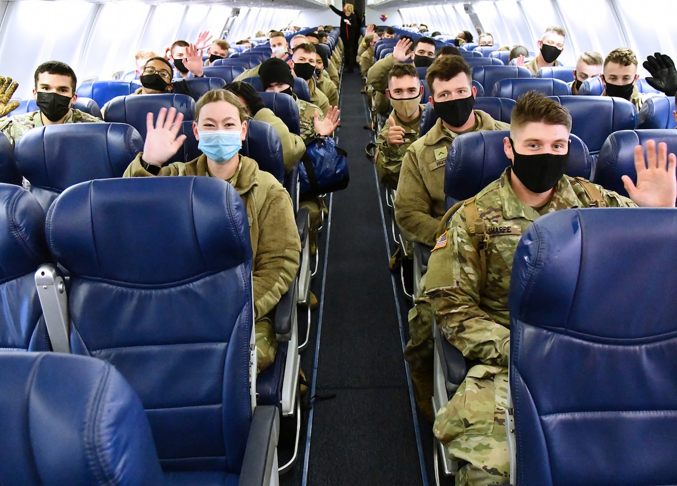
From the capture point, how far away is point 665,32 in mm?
7598

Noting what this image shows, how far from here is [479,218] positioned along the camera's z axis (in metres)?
2.19

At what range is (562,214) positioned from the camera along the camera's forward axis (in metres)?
1.44

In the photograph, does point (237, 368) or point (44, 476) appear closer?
point (44, 476)

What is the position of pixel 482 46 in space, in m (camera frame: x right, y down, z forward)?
(3.04, -4.13, 11.36)

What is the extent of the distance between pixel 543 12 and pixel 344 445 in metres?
11.8

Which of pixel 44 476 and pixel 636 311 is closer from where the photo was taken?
pixel 44 476

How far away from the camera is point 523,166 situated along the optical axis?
2165mm

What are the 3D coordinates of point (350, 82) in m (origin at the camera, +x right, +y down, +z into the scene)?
(0.34, -4.57, 15.43)

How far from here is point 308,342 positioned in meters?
3.69

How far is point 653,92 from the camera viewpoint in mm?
5547

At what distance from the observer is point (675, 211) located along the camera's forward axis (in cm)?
142

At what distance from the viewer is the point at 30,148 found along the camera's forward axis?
119 inches

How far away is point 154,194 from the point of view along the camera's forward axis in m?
1.79

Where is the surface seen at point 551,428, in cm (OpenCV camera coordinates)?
(59, 51, 149)

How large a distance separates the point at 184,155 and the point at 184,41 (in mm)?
4196

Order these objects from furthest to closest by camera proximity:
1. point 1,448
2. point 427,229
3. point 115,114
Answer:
point 115,114 > point 427,229 > point 1,448

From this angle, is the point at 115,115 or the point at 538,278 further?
the point at 115,115

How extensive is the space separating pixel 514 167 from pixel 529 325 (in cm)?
93

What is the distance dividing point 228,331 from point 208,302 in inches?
4.6

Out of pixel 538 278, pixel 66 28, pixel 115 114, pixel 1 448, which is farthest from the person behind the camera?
pixel 66 28

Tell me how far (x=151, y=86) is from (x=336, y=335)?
2851 mm

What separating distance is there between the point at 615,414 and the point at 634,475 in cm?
17
